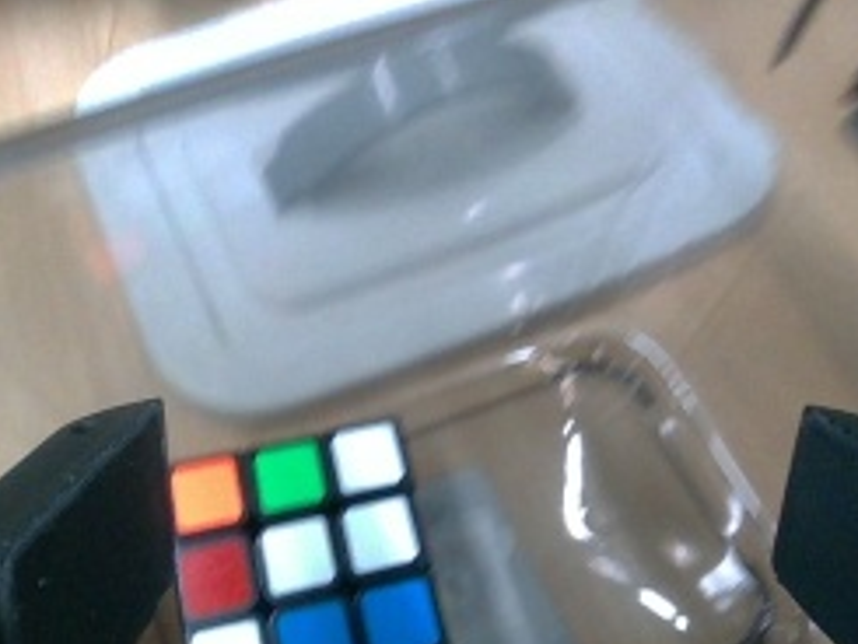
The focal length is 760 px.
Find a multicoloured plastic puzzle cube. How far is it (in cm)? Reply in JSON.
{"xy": [302, 558], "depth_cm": 16.8}
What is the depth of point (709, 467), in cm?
24.3
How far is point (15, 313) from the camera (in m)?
0.264
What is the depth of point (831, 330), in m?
0.265
